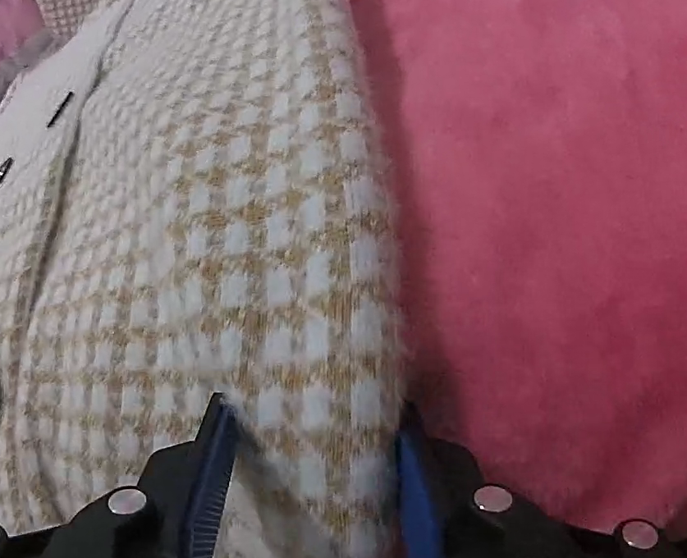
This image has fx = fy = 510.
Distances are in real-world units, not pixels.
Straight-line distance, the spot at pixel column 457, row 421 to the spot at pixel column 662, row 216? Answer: Somewhere around 6.8 cm.
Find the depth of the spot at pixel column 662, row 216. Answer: 10.1 cm, roughly.
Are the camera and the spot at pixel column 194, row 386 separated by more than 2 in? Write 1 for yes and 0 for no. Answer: 1
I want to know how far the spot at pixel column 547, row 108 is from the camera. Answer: 12.3 cm or so.
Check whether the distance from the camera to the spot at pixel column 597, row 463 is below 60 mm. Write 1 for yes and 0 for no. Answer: 0
